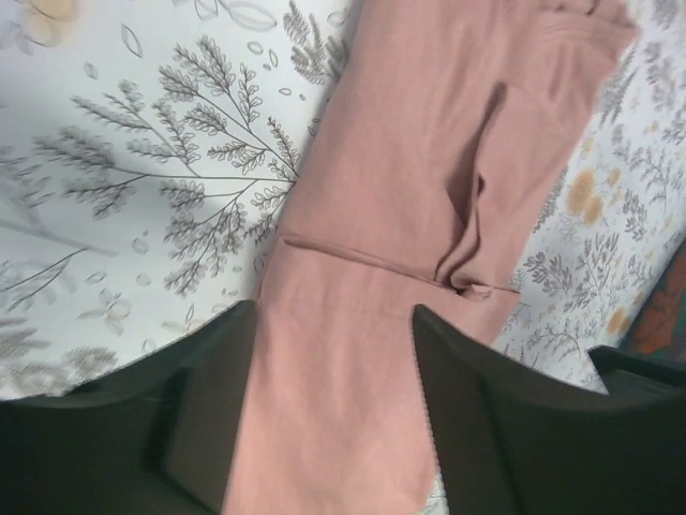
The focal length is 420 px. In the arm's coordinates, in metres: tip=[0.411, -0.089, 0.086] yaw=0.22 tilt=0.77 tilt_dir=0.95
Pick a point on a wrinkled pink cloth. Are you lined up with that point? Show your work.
Wrinkled pink cloth: pixel (458, 113)
Where the gripper would land if lowered vertically: (245, 252)
Gap right in the image ≈ 0.121 m
Gap up in the image ≈ 0.061 m
Image right, in the arm's axes = (cos(yaw), sin(yaw)) = (cos(0.22), sin(0.22)) = (0.976, 0.218)
Image up, in the arm's axes = (-sin(yaw), cos(yaw)) = (-0.218, 0.976)
Move = gap right × image right + gap up × image up = 0.121 × (0.976, 0.218) + 0.061 × (-0.218, 0.976) = (0.105, 0.086) m
New position = tip + move = (0.411, -0.089) + (0.105, 0.086) = (0.516, -0.003) m
Distance to move = √(0.105² + 0.086²) = 0.136 m
Lined up (within 0.02 m)? 0.136 ≥ 0.02, so no
